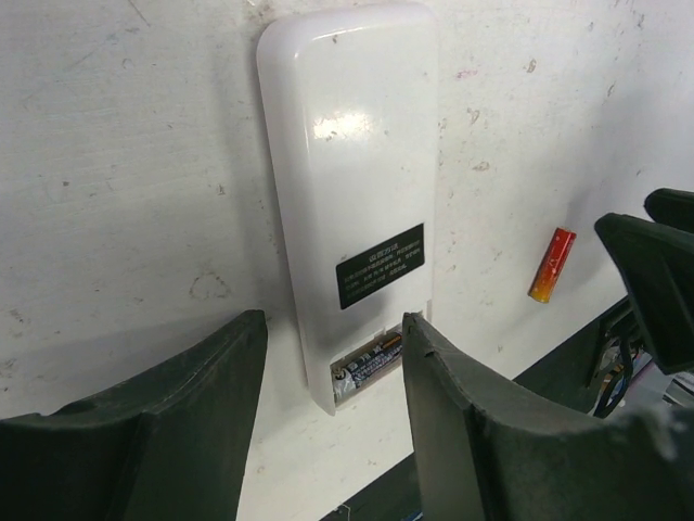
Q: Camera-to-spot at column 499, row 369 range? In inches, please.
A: approx. 11.3 inches
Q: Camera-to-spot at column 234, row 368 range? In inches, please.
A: approx. 4.3 inches
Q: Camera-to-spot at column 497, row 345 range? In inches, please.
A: approx. 10.7 inches
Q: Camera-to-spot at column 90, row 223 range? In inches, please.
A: approx. 4.3 inches
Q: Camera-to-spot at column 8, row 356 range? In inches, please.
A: approx. 4.3 inches
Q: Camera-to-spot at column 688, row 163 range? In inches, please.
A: approx. 14.1 inches
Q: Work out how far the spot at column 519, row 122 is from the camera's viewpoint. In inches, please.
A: approx. 7.9 inches
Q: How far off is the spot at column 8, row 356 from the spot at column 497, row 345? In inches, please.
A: approx. 9.2 inches
